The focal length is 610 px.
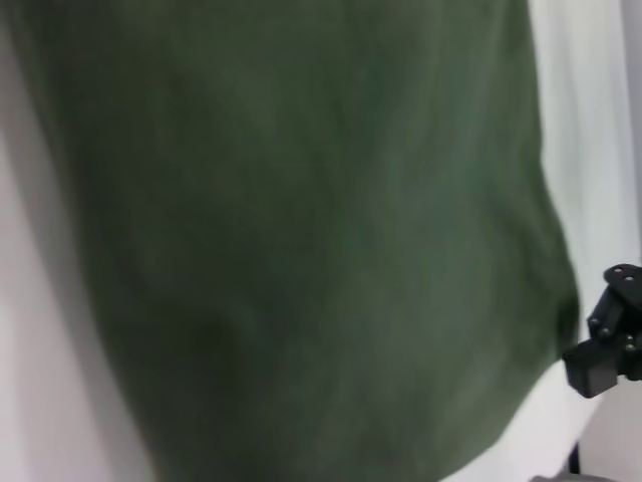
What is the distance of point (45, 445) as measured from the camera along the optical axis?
0.13 metres

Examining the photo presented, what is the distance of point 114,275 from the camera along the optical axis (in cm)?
13.7

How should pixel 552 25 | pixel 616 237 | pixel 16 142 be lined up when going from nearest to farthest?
pixel 16 142
pixel 552 25
pixel 616 237

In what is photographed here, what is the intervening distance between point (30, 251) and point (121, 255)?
1.8 centimetres

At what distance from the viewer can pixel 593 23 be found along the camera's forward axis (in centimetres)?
56.1

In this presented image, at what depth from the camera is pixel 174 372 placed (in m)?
0.15

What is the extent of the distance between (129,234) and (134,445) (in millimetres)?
52

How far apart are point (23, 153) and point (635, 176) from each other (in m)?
0.70

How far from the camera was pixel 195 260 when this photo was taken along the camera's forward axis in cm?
14.2

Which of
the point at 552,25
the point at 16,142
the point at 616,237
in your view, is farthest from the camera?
the point at 616,237

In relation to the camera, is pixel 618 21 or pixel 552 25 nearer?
pixel 552 25

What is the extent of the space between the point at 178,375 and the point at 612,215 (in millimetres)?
539

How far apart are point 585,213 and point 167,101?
446 mm

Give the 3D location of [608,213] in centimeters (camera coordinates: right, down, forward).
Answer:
(27.2, -3.0, 57.0)

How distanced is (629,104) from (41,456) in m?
0.72

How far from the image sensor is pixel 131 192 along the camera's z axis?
0.438 feet

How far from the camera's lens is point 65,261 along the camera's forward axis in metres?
0.14

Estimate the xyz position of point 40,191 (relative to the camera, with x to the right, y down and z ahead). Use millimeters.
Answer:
(-59, -12, 133)

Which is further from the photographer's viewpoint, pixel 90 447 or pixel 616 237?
pixel 616 237

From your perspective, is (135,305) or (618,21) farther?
(618,21)

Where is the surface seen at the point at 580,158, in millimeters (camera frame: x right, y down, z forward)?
(216, -71, 499)

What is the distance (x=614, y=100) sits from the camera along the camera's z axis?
61.9 cm

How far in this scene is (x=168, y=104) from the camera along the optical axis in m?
0.13
